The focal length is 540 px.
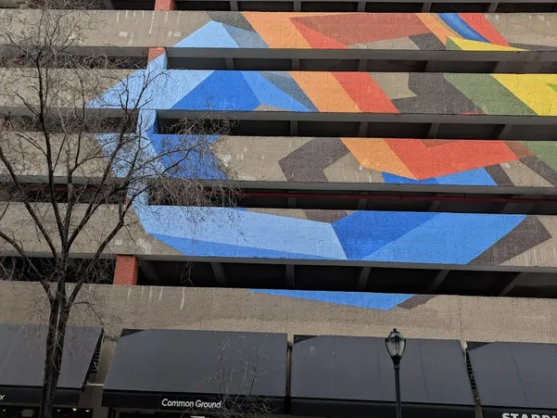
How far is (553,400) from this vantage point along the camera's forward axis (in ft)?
43.7

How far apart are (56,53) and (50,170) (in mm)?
2396

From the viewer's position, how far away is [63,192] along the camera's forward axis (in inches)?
738

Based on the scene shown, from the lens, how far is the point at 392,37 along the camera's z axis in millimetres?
20648

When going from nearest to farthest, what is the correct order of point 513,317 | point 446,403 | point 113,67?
1. point 446,403
2. point 513,317
3. point 113,67

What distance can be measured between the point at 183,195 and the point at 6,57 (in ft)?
18.6

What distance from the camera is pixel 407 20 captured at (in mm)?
20905

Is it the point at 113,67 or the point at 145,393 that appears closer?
the point at 145,393

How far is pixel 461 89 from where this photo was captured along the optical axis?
19.6 m

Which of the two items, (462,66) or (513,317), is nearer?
(513,317)

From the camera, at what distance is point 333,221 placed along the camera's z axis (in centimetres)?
1754

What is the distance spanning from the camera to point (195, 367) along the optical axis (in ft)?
46.7

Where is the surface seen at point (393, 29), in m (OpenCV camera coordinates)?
(4.35, -6.81, 20.77)

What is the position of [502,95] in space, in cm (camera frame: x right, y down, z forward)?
(799, -402, 1947)

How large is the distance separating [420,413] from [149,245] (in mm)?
9514

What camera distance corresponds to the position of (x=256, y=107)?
19.4m

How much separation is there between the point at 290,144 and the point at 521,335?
9.50m

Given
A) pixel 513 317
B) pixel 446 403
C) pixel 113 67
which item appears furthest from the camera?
pixel 113 67

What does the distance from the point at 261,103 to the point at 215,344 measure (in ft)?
29.4

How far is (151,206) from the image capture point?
17.3m

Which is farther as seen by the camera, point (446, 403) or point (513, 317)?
point (513, 317)

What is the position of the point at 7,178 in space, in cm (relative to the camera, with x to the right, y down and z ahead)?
(-685, -77, 1357)

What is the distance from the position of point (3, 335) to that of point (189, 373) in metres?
5.58
